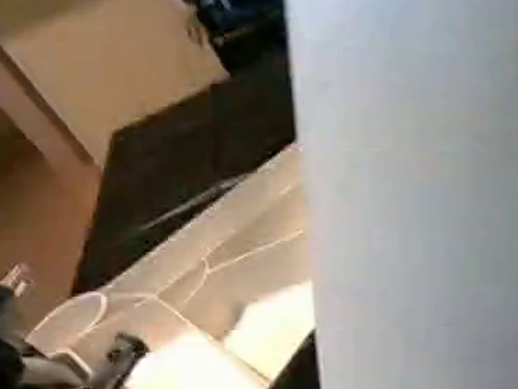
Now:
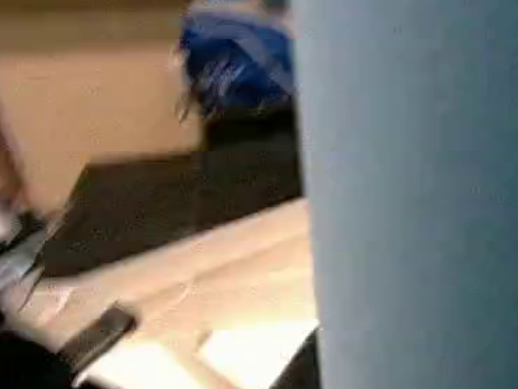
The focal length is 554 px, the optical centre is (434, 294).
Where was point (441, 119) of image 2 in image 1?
out of view
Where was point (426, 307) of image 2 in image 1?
out of view
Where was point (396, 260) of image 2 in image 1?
out of view
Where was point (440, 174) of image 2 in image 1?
out of view
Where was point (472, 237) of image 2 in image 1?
out of view
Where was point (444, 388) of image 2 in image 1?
out of view
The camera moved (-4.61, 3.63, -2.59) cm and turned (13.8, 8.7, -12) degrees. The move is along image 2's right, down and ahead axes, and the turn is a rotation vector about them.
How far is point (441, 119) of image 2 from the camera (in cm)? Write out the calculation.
In image 1: out of view, so can't triangulate
Estimated depth: about 4.3 cm
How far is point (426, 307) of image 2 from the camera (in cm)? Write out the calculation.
In image 1: out of view, so can't triangulate
Estimated depth: about 4.9 cm
